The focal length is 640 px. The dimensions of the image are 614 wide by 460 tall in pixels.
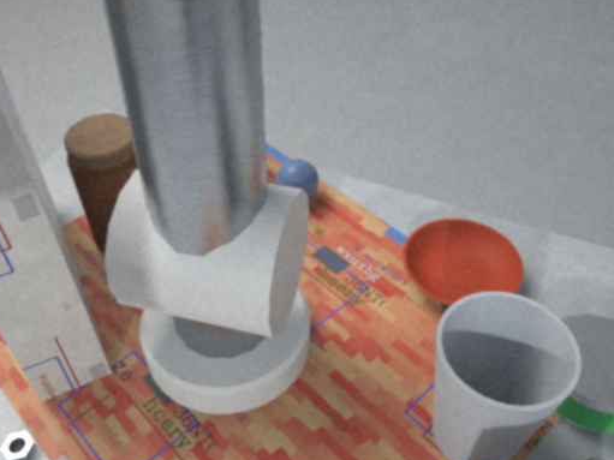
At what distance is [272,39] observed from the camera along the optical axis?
8.094 feet

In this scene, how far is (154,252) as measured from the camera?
395mm

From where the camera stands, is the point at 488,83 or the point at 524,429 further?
the point at 488,83

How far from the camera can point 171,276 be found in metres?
0.396

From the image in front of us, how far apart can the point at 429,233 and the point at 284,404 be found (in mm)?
208

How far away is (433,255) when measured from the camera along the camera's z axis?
58.0 centimetres

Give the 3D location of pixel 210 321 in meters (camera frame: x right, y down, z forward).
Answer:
(-0.063, 0.060, 0.419)

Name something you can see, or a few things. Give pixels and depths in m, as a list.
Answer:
- bowl (460, 260): 0.577 m
- nut (24, 453): 0.445 m
- ball (298, 175): 0.604 m
- can (610, 375): 0.460 m

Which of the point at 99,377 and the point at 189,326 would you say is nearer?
the point at 189,326

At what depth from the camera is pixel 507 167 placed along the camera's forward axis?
6.345 feet

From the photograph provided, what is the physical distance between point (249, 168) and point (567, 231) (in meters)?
1.573

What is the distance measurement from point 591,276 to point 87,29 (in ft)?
7.931

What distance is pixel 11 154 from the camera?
0.337 metres

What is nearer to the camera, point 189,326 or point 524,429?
point 524,429

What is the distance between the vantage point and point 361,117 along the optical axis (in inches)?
83.21

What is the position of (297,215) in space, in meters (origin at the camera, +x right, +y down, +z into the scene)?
(-0.007, -0.010, 0.424)

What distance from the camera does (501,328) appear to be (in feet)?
1.421

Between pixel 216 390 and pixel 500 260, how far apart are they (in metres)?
0.276
